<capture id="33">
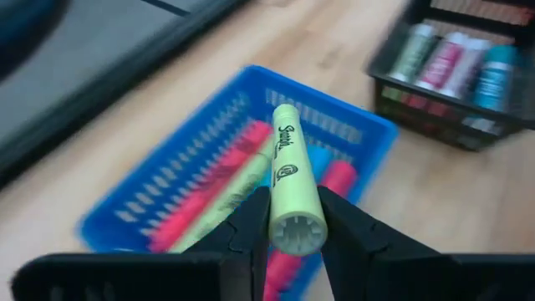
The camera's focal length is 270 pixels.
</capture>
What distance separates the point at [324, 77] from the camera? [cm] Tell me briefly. Maybe 26.9 cm.
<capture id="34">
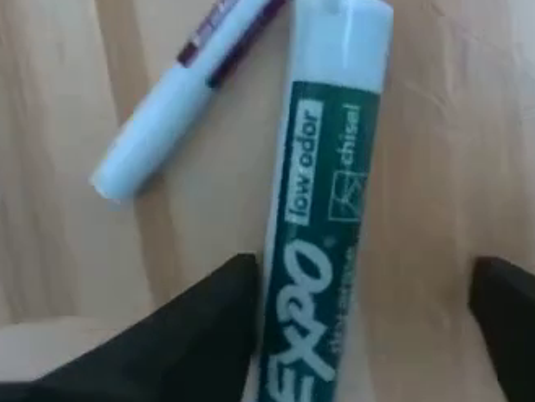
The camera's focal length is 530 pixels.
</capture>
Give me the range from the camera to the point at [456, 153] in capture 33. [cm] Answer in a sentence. I'd say 20.9 cm.
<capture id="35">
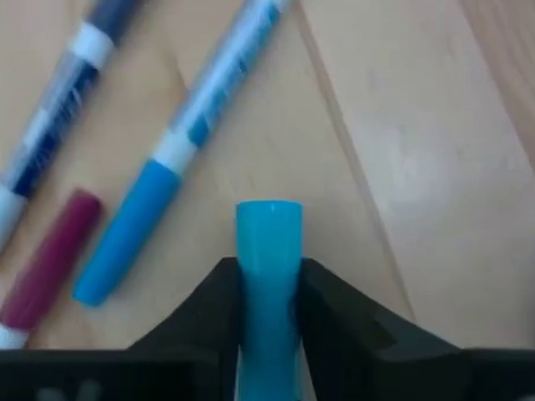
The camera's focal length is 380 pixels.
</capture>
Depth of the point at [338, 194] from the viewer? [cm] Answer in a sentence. I'd say 11.2 cm.
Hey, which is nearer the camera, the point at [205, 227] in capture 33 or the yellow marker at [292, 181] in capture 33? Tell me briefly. The yellow marker at [292, 181] in capture 33, it seems.
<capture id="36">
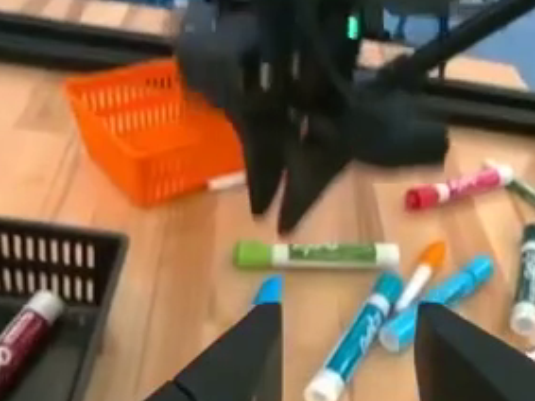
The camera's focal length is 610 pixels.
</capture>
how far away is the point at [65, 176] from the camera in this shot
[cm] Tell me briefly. About 47.6 cm.
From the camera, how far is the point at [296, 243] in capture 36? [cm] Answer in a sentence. It's roughly 45.2 cm from the lens.
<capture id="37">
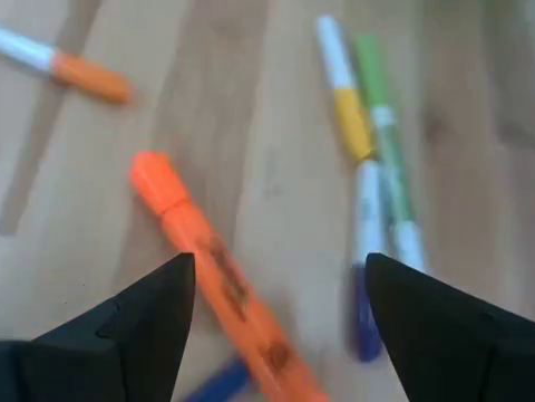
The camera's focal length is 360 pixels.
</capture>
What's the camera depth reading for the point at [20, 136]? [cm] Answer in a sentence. That's 15.8 cm.
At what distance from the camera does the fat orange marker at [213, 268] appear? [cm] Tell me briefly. 13.7 cm.
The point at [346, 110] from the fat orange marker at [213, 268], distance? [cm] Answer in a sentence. I'd say 10.3 cm.
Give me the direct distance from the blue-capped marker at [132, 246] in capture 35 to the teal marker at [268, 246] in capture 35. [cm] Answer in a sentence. I'd say 4.1 cm.
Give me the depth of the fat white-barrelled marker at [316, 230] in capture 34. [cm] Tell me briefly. Roughly 8.0 cm.
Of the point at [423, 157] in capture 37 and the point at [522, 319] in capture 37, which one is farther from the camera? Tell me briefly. the point at [423, 157] in capture 37
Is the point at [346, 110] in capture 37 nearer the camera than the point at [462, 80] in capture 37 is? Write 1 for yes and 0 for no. 1
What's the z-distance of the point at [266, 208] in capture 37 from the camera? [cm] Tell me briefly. Maybe 16.6 cm.
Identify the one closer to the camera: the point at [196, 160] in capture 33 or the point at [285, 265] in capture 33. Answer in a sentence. The point at [285, 265] in capture 33 sits closer.
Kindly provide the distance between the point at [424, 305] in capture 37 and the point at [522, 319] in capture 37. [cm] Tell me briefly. Straight line: 1.7 cm.
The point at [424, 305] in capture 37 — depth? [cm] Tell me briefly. Close to 7.8 cm.
